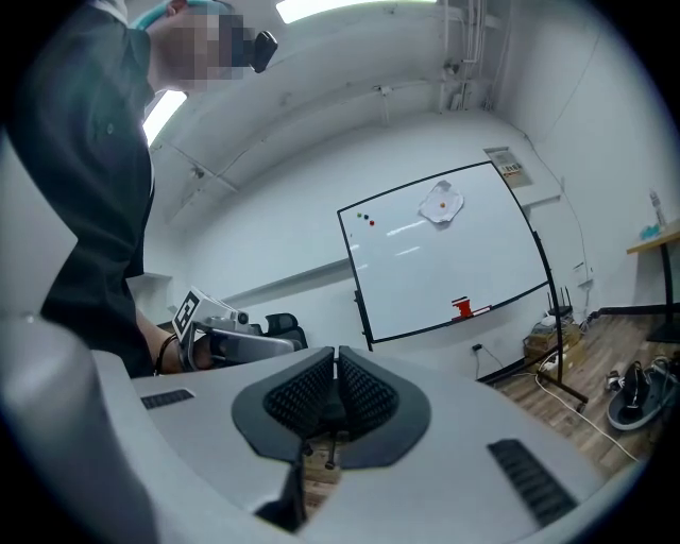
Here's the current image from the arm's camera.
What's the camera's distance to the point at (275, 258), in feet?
5 feet.
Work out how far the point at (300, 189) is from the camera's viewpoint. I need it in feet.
6 feet.
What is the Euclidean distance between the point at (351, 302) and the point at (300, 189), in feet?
4 feet.
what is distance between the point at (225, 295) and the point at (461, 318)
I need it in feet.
8 feet.
